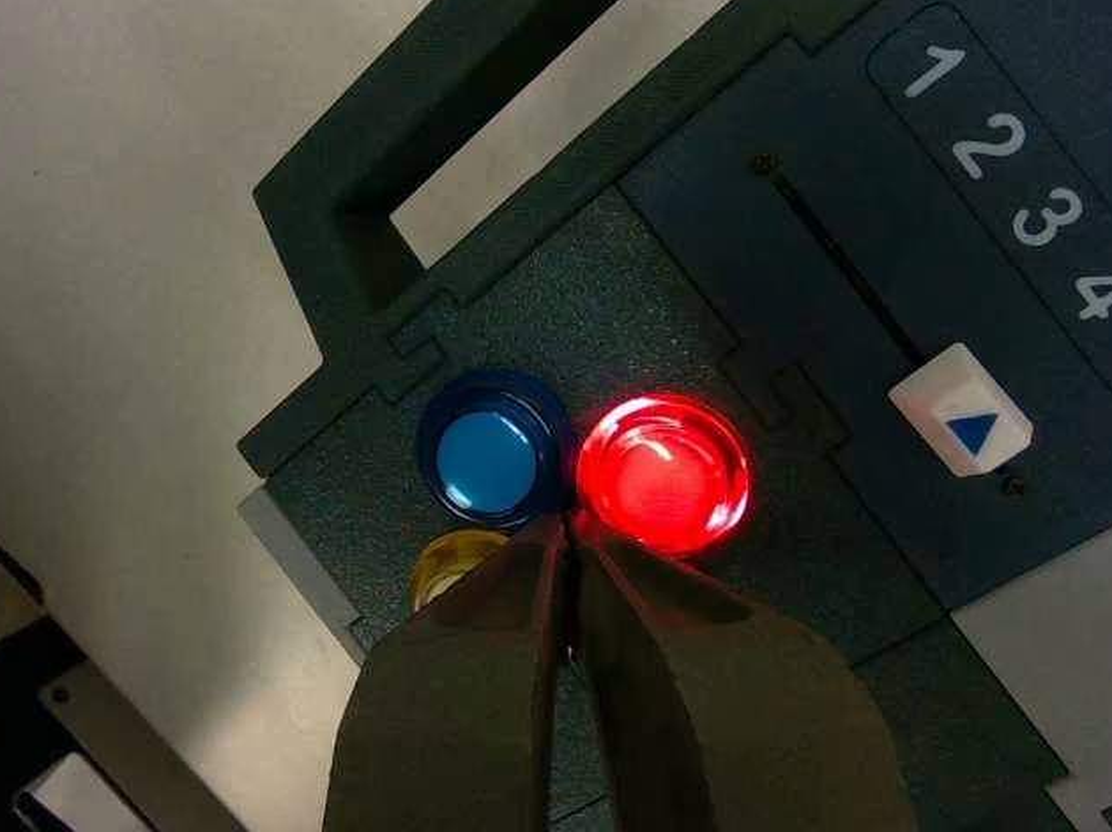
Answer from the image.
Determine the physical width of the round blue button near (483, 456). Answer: Close to 1.9 centimeters.
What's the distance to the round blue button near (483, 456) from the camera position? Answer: 14.2 centimeters.
